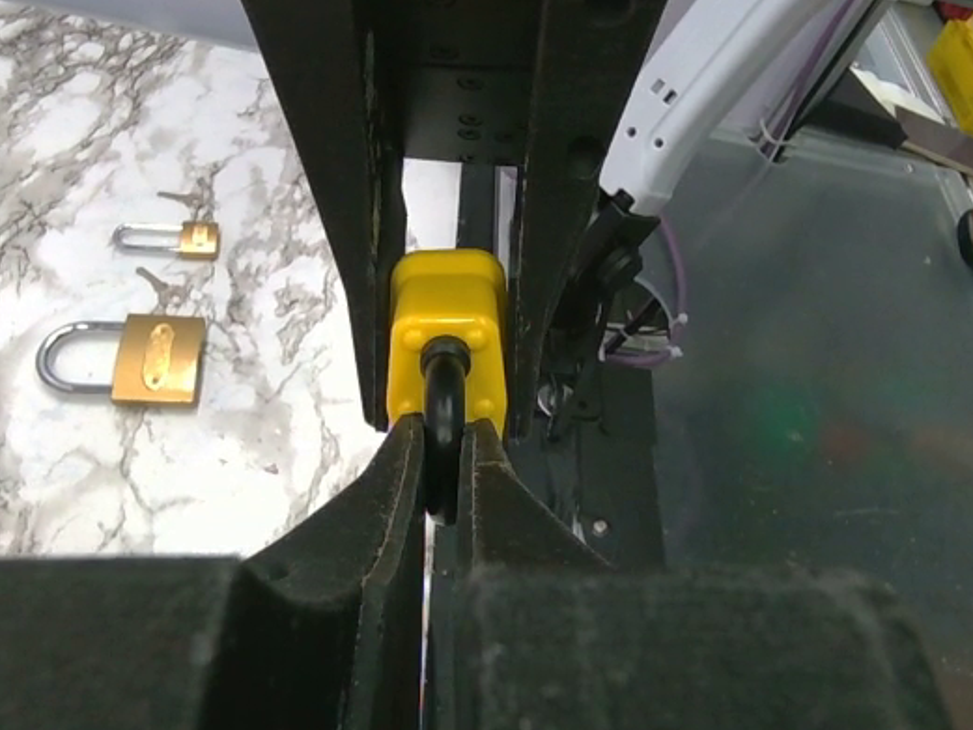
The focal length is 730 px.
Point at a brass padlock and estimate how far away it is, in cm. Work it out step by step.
Pixel: (157, 368)
Edges: (36, 360), (200, 360)
Size in pixels = 200 − 36 = 164 px
Real size ≈ 10.1 cm
Depth = focal length × real size ÷ size in pixels = 730 × 10.1 ÷ 164 = 45.0 cm
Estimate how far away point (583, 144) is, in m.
0.150
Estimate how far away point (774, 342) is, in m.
0.629
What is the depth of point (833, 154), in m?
0.804
